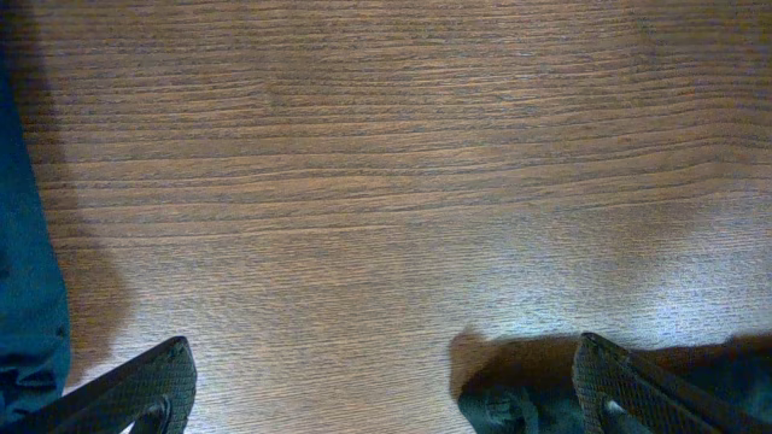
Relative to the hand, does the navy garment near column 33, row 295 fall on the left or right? Left.
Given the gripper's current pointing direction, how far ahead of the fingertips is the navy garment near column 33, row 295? 1.9 in.
